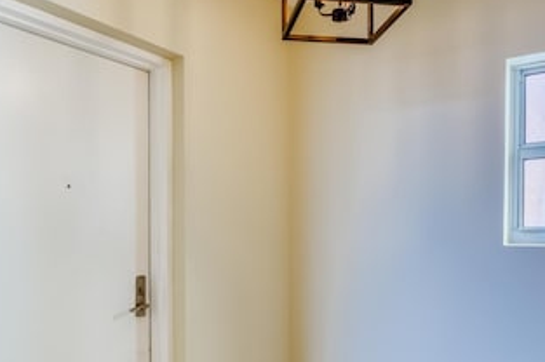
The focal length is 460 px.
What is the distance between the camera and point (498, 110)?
2.50 metres

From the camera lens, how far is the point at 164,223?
93.4 inches

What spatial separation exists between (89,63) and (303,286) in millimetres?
1841

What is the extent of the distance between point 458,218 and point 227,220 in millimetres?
1280

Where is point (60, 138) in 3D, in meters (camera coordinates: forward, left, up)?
(2.01, 0.91, 0.17)

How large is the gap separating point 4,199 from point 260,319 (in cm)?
161

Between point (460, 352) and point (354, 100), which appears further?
point (354, 100)

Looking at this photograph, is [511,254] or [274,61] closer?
[511,254]

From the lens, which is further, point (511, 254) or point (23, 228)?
point (511, 254)

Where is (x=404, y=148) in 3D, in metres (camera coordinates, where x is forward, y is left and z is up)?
(2.76, -0.77, 0.17)

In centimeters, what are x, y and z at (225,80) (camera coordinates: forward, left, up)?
(268, 27, 54)

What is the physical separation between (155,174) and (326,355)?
1599 millimetres

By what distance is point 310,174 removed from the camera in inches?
122

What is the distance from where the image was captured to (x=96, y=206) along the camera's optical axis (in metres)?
2.14

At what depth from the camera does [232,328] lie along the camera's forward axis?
2.60m

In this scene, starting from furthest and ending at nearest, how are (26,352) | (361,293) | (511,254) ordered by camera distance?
(361,293) → (511,254) → (26,352)

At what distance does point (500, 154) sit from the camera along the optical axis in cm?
247

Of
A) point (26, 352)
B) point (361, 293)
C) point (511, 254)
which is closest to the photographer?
point (26, 352)

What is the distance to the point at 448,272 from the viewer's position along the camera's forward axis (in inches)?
101

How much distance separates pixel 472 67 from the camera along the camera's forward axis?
8.53 feet

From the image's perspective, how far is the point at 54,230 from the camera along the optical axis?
6.40 ft

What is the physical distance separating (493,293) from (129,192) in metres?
1.96

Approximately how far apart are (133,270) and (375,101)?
5.62 ft
